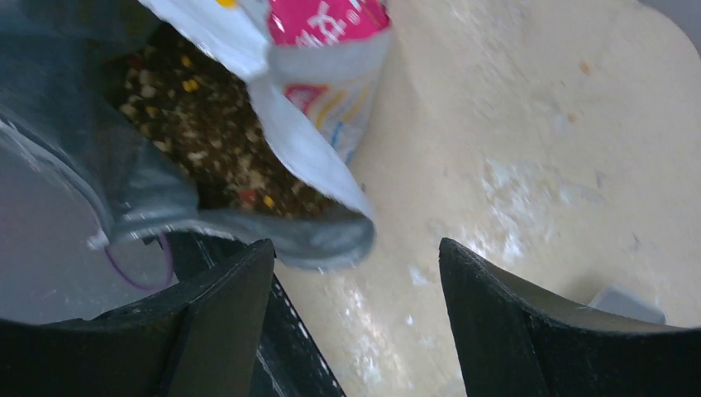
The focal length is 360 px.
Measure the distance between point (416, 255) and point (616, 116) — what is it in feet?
0.785

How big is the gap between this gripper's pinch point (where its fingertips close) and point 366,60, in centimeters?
17.3

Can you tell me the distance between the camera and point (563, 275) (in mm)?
355

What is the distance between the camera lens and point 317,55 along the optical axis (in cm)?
23.7

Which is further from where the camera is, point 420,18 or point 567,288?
point 420,18

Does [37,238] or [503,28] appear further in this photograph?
[37,238]

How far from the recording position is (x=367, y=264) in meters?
0.397

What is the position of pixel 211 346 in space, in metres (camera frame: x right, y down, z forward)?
(-0.035, 0.035, 0.087)

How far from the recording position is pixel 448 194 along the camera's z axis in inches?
14.92

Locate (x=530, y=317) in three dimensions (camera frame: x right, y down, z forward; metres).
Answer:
(0.036, 0.023, 0.073)

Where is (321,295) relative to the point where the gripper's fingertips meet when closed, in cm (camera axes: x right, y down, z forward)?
(-3.9, 7.8, 25.9)

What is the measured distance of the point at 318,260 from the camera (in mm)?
215

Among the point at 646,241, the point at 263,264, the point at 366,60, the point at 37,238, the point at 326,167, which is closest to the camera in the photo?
the point at 263,264

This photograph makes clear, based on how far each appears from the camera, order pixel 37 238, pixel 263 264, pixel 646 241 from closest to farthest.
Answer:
pixel 263 264 → pixel 646 241 → pixel 37 238

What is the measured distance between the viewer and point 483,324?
96 millimetres

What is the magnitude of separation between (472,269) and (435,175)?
11.11 inches

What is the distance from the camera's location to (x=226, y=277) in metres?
0.099

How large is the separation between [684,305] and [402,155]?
0.302 meters

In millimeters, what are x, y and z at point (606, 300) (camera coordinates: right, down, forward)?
(227, 88, 323)

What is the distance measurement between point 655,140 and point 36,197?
0.742m

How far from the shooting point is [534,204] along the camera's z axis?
1.185ft

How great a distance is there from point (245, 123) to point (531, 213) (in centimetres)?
28.7

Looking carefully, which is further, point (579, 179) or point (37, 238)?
point (37, 238)

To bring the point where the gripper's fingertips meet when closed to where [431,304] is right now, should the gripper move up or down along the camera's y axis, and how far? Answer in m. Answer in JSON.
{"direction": "down", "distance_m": 0.082}

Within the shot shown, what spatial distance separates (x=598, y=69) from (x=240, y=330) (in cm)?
40.2

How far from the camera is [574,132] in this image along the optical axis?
0.354 meters

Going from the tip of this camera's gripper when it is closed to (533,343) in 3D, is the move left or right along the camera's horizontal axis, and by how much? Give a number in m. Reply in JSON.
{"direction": "right", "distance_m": 0.036}
